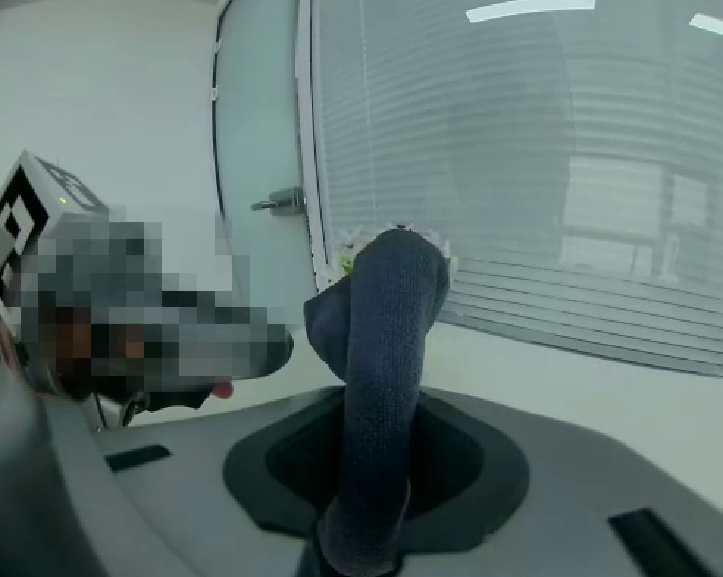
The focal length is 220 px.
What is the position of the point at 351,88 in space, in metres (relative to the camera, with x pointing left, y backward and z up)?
(0.029, -0.391, 0.449)

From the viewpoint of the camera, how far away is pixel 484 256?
0.35 metres

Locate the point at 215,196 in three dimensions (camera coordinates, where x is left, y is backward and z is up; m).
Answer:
(0.888, -1.147, 0.540)

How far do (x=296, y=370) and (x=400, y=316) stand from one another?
0.30m

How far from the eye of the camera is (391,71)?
0.32 meters

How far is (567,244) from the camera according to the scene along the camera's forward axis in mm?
252

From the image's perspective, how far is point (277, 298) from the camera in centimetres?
96.1

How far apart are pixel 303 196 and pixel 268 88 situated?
0.45m

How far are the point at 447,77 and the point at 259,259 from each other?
948mm

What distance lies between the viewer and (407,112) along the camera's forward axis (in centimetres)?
34.2

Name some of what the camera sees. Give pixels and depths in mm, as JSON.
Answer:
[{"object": "dark blue-grey knit cloth", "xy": [387, 314], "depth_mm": 85}]

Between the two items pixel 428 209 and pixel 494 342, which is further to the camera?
pixel 428 209

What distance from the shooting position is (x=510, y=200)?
29.1 cm

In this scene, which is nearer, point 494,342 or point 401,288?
point 401,288

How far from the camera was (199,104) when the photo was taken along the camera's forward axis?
2.940 ft

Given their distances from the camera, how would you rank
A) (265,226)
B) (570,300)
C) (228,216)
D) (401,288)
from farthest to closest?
(228,216), (265,226), (570,300), (401,288)

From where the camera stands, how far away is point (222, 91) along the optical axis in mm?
824

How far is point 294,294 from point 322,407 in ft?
2.55
